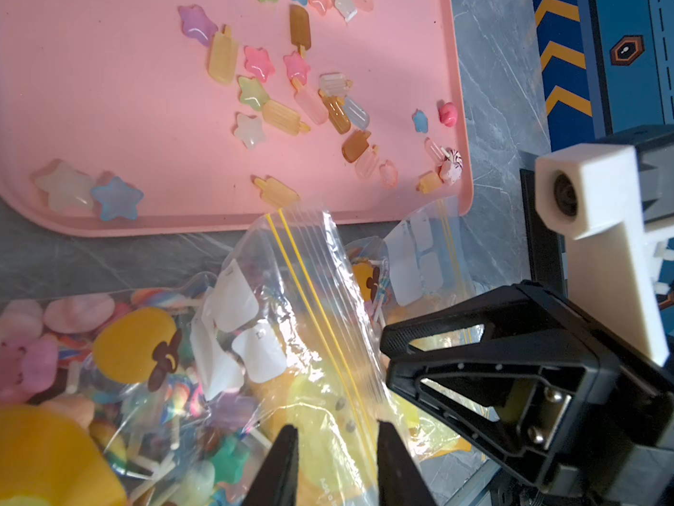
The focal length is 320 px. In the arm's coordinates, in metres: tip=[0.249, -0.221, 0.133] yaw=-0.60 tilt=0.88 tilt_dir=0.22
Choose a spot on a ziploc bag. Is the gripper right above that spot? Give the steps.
Ziploc bag: at (284, 338)
Spot straight below the gripper: (241, 390)
Offset right in the picture: about 0.013 m
Offset up in the picture: about 0.023 m
Picture right, in the arm's axes = (cos(yaw), sin(yaw)) = (cos(-0.60), sin(-0.60)) = (0.825, -0.565)
Picture up, in the arm's axes = (-sin(yaw), cos(yaw)) = (0.565, 0.825)
Move = offset right * picture right + offset up * picture up = 0.013 * (0.825, -0.565) + 0.023 * (0.565, 0.825) = (0.024, 0.012) m
Goal = tip + move = (0.249, -0.221) + (0.024, 0.012) = (0.273, -0.209) m
Length of the move = sqrt(0.024^2 + 0.012^2) = 0.027 m
Lined up (within 0.02 m)? 0.027 >= 0.02, so no
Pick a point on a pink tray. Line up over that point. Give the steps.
Pink tray: at (93, 88)
Spot straight below the gripper: (241, 390)
Offset right in the picture: about -0.063 m
Offset up in the picture: about 0.137 m
Picture right, in the arm's axes = (cos(yaw), sin(yaw)) = (cos(-0.60), sin(-0.60)) = (0.825, -0.565)
Picture up, in the arm's axes = (-sin(yaw), cos(yaw)) = (0.565, 0.825)
Move = offset right * picture right + offset up * picture up = -0.063 * (0.825, -0.565) + 0.137 * (0.565, 0.825) = (0.025, 0.149) m
Goal = tip + move = (0.249, -0.221) + (0.025, 0.149) = (0.274, -0.072) m
Length of the move = sqrt(0.025^2 + 0.149^2) = 0.151 m
Lined up already (within 0.02 m)? 0.151 >= 0.02, so no
